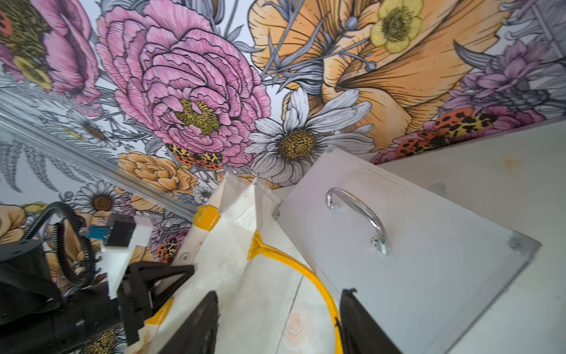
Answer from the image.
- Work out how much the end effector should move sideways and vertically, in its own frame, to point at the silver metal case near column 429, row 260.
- Right: 15 centimetres and down: 6 centimetres.
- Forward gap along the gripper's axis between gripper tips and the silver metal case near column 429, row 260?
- About 8 centimetres.
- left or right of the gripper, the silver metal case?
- Right.
